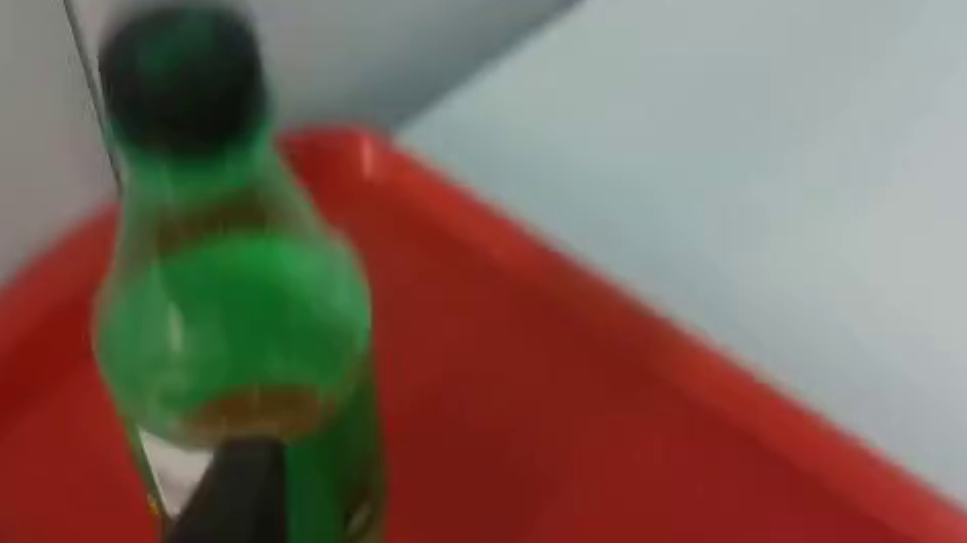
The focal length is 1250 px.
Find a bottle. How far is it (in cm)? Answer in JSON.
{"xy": [238, 341], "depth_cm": 26.4}
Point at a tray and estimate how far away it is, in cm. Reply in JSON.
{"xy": [619, 439], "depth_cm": 43.8}
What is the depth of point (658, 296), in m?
0.483
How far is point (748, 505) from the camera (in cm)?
41.8
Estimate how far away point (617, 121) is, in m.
0.550
